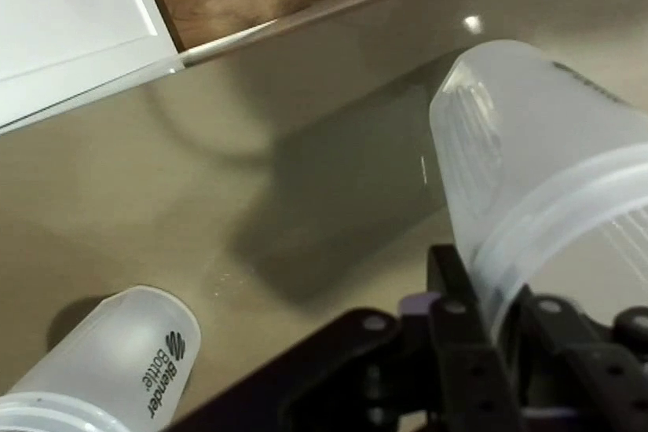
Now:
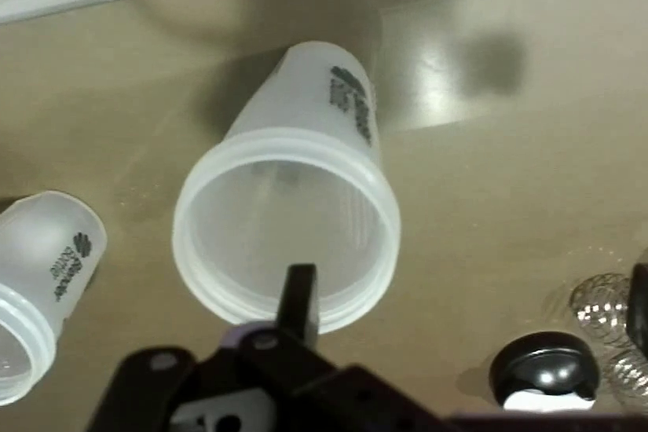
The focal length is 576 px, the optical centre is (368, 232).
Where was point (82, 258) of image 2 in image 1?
[176, 362]
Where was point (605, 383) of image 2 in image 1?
out of view
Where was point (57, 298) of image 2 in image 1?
[152, 413]
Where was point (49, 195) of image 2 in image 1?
[137, 292]
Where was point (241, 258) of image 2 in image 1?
hidden
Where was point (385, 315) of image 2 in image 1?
hidden
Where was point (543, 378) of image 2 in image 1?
out of view
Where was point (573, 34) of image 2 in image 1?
out of view
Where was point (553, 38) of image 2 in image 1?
out of view
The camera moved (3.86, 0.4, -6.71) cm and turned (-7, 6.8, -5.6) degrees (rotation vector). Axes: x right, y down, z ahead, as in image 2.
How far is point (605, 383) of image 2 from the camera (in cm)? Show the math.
Match in image 1: out of view, so can't triangulate
Depth by eye: about 54.3 cm
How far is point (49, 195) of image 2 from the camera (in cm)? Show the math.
Match in image 1: (137, 292)
Lens distortion: small
Corrected for the turn = (137, 292) rotated by (7, -6.8, 5.6) degrees = (53, 195)
Disparity in x = 53 - 49 = 4 px, too small to triangulate
Depth by eye: about 42.2 cm
